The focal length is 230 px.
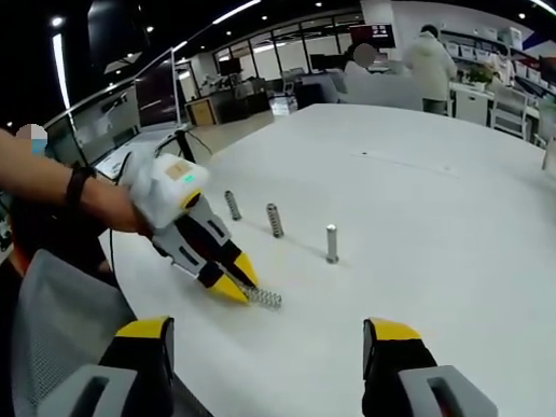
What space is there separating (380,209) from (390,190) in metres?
0.07

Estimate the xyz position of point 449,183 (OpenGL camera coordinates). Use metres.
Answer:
(0.364, 0.059, -0.381)

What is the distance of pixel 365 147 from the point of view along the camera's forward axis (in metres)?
0.58

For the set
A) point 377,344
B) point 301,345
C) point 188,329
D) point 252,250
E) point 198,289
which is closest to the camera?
point 377,344

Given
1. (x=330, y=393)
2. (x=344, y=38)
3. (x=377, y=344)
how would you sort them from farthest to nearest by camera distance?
(x=344, y=38)
(x=330, y=393)
(x=377, y=344)

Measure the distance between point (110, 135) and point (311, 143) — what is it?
5902 mm

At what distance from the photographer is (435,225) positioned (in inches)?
11.91

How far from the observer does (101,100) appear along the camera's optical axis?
398.2cm

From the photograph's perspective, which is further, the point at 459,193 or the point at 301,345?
the point at 459,193

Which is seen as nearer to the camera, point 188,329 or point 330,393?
point 330,393

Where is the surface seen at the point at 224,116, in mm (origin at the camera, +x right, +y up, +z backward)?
(-1182, 2102, -4804)

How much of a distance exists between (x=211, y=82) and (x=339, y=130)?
5.26 m

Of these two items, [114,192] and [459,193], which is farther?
[459,193]

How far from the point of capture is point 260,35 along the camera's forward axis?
4778mm

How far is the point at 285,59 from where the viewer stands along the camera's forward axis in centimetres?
512.3

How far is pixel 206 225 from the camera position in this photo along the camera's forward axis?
0.847 ft

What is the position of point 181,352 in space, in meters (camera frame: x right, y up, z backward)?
(-0.115, -0.173, -0.216)

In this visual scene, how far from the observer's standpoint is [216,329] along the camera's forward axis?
241 mm

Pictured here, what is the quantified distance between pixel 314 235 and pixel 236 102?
5200 millimetres

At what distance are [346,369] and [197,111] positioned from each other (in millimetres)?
5583

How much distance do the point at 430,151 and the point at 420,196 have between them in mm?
247

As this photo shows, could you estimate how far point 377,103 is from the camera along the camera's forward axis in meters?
1.15

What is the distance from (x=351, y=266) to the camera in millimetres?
282
